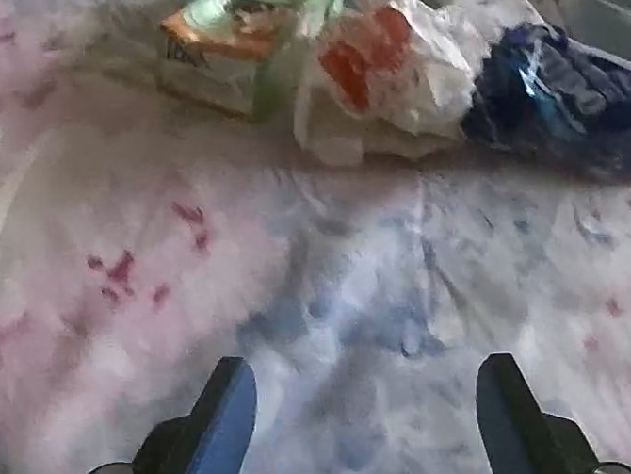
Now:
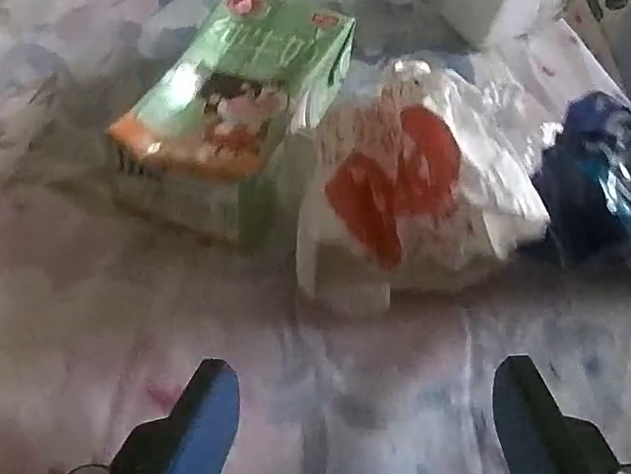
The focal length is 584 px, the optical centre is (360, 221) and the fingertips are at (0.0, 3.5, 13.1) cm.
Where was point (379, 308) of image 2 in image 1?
[353, 160]
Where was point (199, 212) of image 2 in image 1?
[223, 89]
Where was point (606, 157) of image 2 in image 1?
[526, 58]
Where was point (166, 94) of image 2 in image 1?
[204, 5]
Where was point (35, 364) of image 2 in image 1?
[84, 184]
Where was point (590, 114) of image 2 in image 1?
[518, 33]
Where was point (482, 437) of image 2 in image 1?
[430, 260]
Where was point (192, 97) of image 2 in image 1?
[223, 11]
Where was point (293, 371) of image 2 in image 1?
[285, 199]
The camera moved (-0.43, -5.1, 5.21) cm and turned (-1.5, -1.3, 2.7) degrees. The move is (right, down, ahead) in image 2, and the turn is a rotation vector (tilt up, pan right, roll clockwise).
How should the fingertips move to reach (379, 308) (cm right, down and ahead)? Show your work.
In image 1: (353, 160)
Lens distortion: small
Without the rotation = (353, 160) rotated by (1.5, 1.3, -2.7) degrees = (363, 145)
Disparity in y = 145 − 308 = -163 px
Pixels from centre = 145 − 221 = -76 px
Depth = (focal length × move down − pixels from centre × move ahead) / disparity = (584 × (-5.1) − (-76) × 5.21) / (-163) = (-2978.4 − (-395.96)) / (-163) = -2582.44 / (-163) = 15.8 cm
Right of the camera = (x − centre x) × depth / focal length = (379 − 360) × 15.8 / 584 = 0.5 cm
Down from the camera = (y − centre y) × depth / focal length = (308 − 221) × 15.8 / 584 = 2.4 cm
From the fingertips = (right, down, depth) − fingertips = (0.5, 2.4, 15.8) − (0.0, 3.5, 13.1) = (0.5, -1.1, 2.7) cm
Would the fingertips close on that exact spot? no
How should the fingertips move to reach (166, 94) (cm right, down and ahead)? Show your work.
In image 1: (204, 5)
Lens distortion: too large to triangulate
Depth by eye ≈ 16.2 cm
Right of the camera ≈ -5.7 cm
Down from the camera ≈ -3.7 cm
From the fingertips = (right, down, depth) − fingertips = (-5.7, -3.7, 16.2) − (0.0, 3.5, 13.1) = (-5.7, -7.2, 3.1) cm
Would the fingertips close on that exact spot? no
